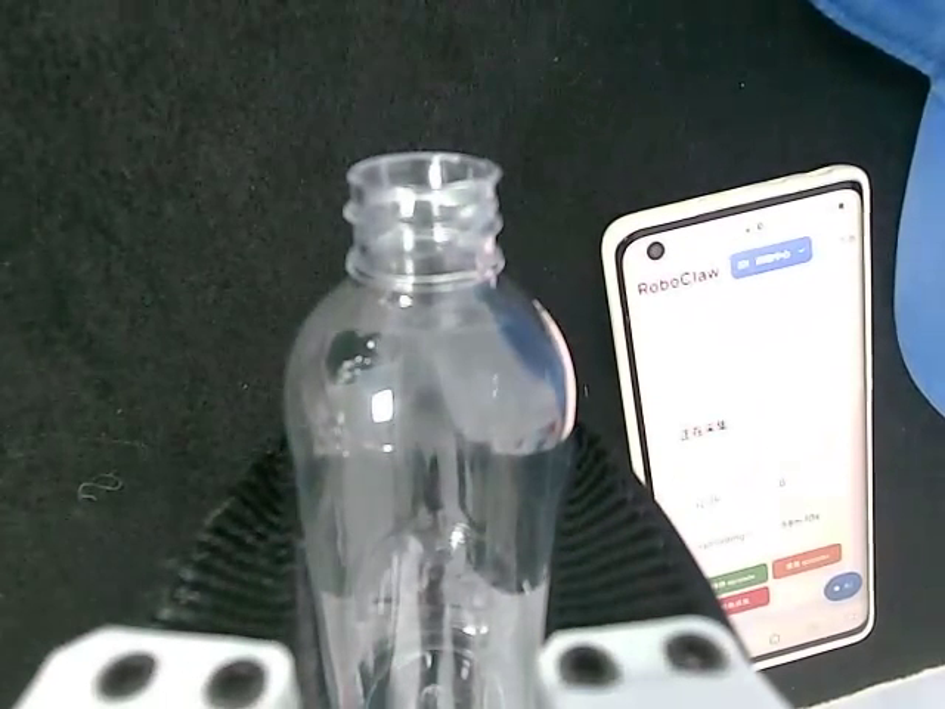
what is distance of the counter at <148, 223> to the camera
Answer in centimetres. 17.4cm or so.
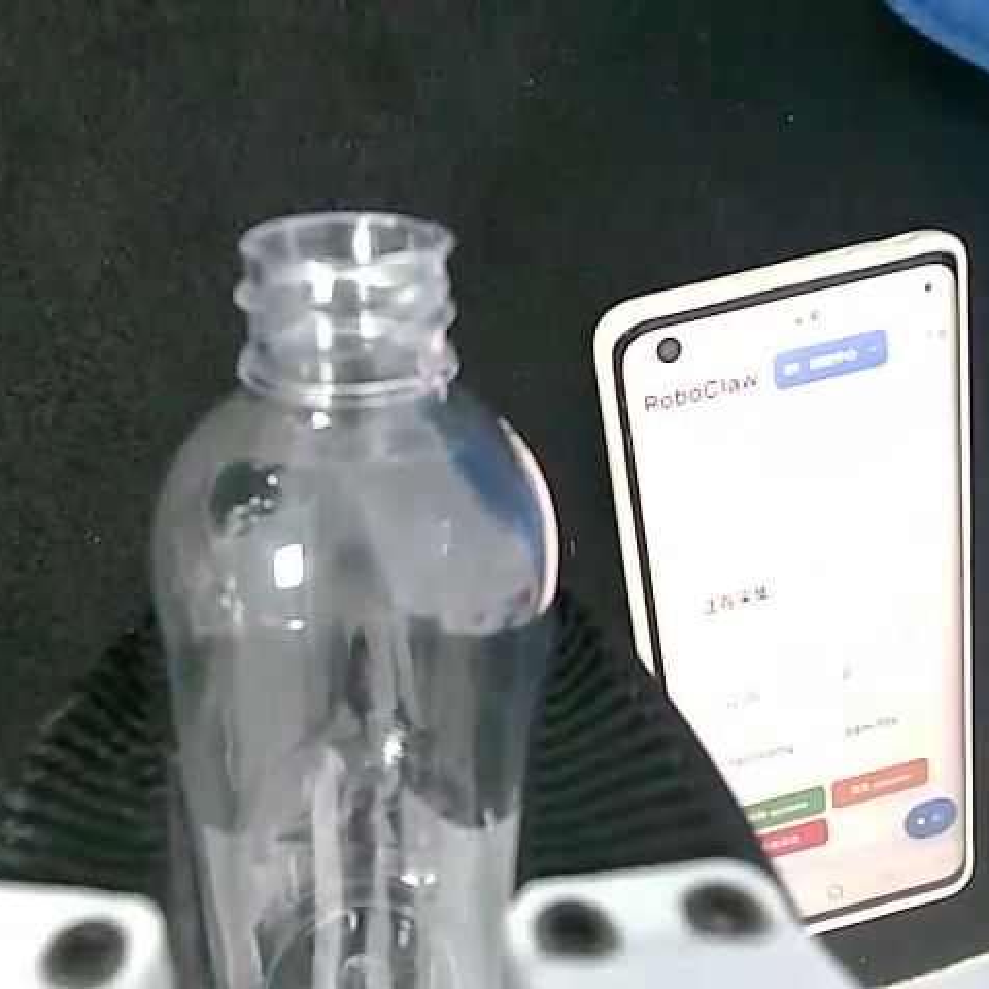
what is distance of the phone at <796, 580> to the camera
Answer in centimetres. 20.4cm or so.
